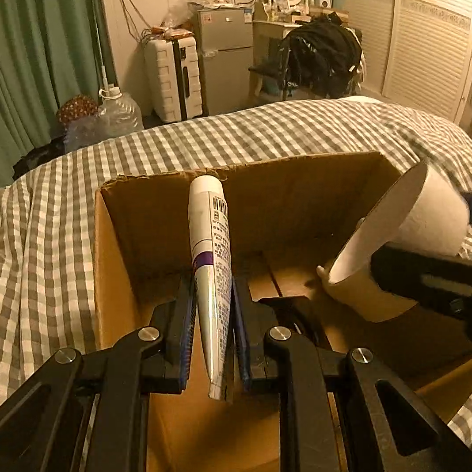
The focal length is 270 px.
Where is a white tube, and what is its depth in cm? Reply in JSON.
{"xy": [208, 223], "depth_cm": 12.1}
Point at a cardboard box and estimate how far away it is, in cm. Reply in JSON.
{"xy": [294, 211], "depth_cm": 21.0}
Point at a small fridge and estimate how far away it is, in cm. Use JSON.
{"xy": [222, 32], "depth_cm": 150.8}
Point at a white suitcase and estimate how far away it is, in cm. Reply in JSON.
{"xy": [171, 61], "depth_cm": 147.1}
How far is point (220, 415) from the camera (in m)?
0.153
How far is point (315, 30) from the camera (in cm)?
104.9
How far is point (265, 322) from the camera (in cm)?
8.6
